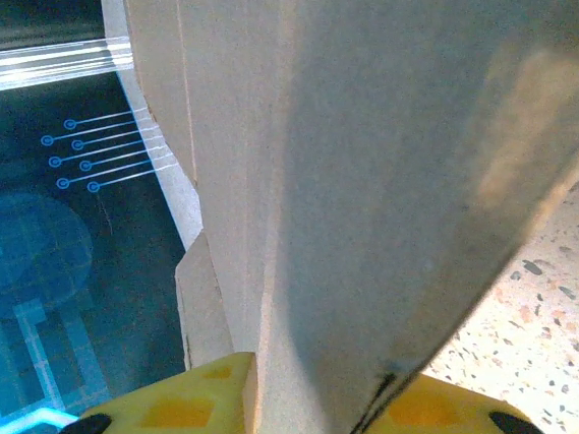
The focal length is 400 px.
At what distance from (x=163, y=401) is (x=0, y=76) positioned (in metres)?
0.721

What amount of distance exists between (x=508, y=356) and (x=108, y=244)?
60.4 centimetres

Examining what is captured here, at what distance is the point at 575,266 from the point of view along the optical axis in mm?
90

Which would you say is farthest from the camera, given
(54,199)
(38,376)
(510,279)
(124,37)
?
(54,199)

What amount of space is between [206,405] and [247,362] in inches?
0.61

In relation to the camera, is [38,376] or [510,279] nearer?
[510,279]

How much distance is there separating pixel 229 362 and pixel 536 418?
94 mm

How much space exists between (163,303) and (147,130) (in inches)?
10.41

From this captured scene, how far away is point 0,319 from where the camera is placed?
0.542 metres

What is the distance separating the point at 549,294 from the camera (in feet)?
0.321

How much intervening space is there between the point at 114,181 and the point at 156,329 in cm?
24.5

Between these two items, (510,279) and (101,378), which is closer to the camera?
(510,279)

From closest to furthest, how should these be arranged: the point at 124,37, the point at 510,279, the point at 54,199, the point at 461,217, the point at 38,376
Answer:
the point at 461,217 < the point at 510,279 < the point at 124,37 < the point at 38,376 < the point at 54,199

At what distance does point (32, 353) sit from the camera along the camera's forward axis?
0.544 metres

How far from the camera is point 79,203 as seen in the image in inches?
24.13

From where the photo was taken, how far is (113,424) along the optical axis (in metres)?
0.061

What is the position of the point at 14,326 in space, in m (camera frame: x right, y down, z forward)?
(-0.382, 0.153, 0.545)

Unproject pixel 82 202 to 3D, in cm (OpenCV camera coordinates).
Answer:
(-32.0, -2.2, 61.5)

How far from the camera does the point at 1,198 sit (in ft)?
1.898

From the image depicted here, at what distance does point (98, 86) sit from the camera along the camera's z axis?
26.28 inches

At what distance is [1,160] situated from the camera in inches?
23.27

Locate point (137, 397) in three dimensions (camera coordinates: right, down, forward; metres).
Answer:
(-0.027, 0.032, 0.069)

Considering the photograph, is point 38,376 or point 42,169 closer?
point 38,376
